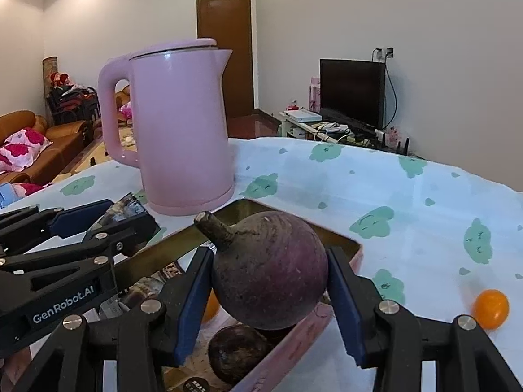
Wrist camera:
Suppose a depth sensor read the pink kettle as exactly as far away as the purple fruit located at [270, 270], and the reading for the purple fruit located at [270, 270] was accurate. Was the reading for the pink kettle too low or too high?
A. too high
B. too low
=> B
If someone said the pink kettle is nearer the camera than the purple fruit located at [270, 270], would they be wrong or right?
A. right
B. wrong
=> B
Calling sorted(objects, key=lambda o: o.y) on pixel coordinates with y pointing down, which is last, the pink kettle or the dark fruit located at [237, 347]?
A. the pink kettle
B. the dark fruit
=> B
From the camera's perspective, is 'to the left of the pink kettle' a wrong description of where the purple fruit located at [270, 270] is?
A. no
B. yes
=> B
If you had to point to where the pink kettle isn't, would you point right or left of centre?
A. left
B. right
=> B
